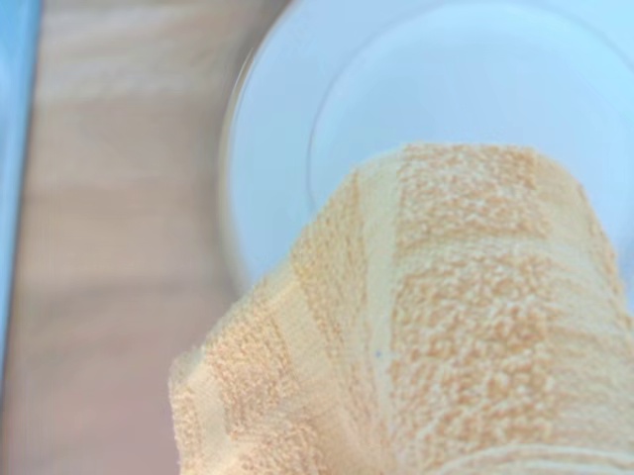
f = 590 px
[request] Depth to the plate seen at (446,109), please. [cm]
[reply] 29.9 cm.
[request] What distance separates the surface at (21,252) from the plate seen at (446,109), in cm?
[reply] 23.0 cm.
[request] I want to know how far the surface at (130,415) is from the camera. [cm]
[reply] 29.7 cm.
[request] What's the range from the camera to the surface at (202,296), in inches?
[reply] 11.9 in.
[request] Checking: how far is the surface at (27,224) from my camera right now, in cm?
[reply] 31.2 cm.
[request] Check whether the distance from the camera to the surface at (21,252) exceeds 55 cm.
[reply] No.
